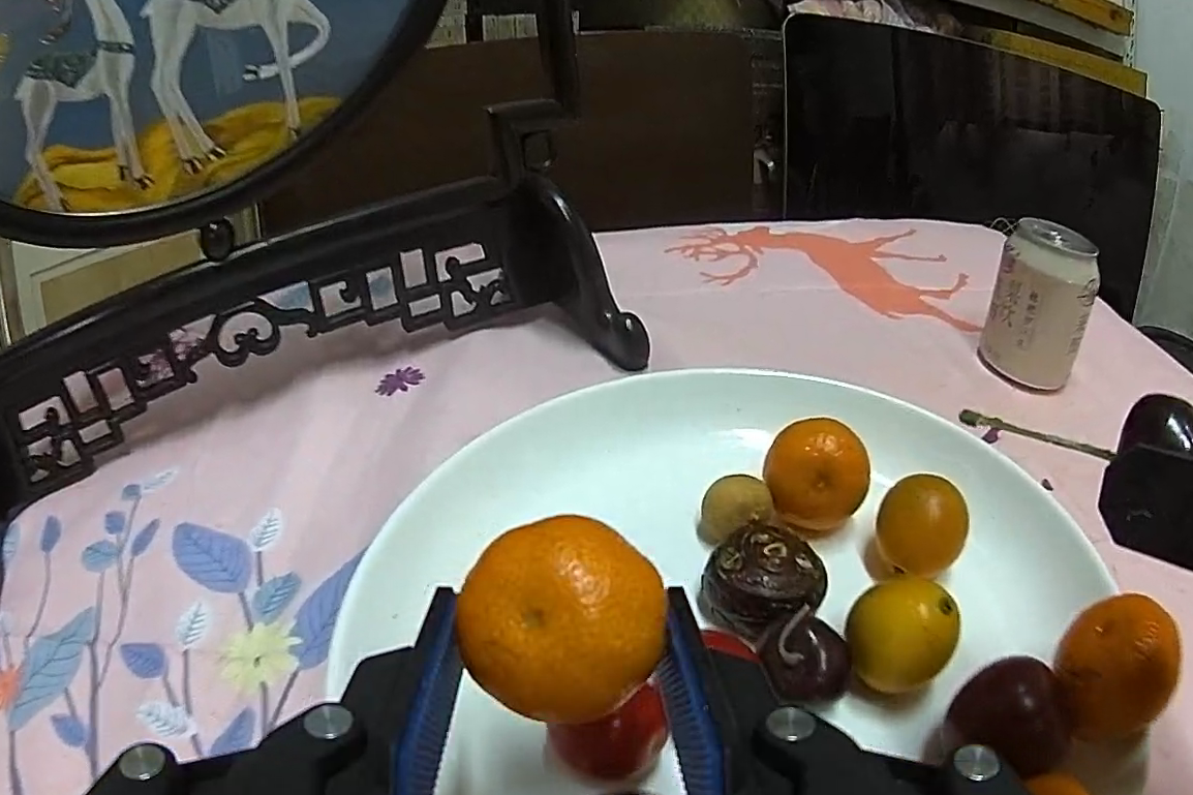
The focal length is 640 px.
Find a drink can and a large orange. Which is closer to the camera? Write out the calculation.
Drink can: at (1047, 286), depth ≈ 26.3 cm
Large orange: at (558, 604), depth ≈ 10.2 cm
Depths: 10.2 < 26.3
Answer: large orange
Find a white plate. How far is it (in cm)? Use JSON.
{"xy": [628, 454], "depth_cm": 25.3}
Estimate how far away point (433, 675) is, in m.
0.093
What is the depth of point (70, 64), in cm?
17.9
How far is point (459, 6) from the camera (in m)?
0.851
